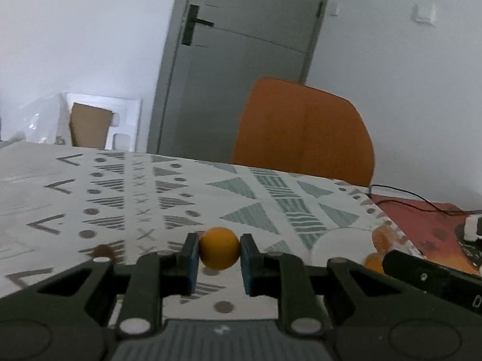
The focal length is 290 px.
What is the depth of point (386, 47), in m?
1.10
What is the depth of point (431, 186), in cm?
85.5
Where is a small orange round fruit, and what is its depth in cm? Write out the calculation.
Pixel: (218, 243)
Edge pixels: (219, 227), (219, 270)
Apparent size = 270 - 227 = 43 px
True size ≈ 2.1 cm
Depth = focal length · true size / apparent size = 290 · 2.1 / 43 = 14.2 cm
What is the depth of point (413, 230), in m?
0.49
